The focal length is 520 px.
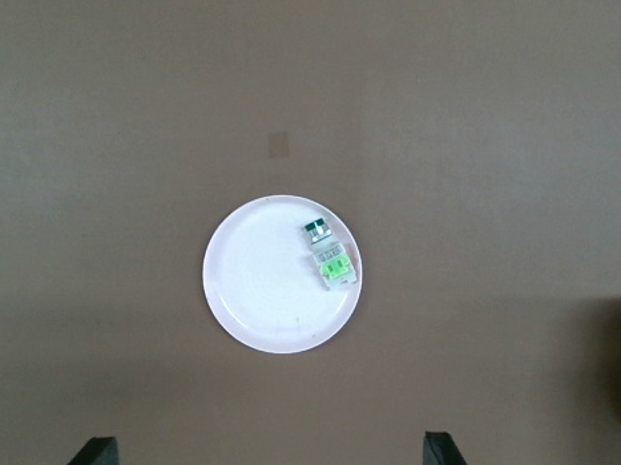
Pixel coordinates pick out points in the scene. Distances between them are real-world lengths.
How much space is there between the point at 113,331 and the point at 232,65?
342 mm

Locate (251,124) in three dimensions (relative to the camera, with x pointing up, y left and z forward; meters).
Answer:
(0.126, 0.068, 0.604)

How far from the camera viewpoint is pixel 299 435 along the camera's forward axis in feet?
2.028

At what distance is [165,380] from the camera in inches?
24.04

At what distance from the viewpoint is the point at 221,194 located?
606mm

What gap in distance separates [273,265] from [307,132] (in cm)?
16.1

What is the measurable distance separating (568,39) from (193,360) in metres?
0.586

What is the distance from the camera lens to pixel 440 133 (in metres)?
0.612

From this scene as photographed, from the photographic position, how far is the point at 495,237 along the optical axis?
61.8 centimetres

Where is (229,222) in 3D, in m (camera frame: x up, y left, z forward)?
(0.011, 0.094, 0.597)

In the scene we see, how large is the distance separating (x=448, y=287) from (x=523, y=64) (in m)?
0.278

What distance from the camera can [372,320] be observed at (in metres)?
0.617

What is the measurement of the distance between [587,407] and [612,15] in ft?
1.554

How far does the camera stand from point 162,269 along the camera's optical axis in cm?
60.6

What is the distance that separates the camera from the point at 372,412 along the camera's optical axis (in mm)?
620

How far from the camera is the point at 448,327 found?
62.0cm

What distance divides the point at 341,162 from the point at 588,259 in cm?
32.3

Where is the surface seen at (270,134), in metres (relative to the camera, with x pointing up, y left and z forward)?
(0.114, 0.047, 0.606)
